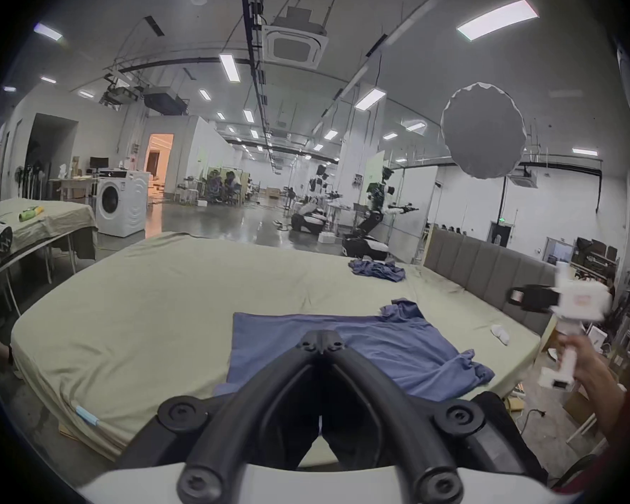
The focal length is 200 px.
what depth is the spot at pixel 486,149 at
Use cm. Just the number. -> 106.0
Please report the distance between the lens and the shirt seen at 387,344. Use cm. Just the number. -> 48.7
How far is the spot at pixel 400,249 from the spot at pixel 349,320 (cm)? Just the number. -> 324.9
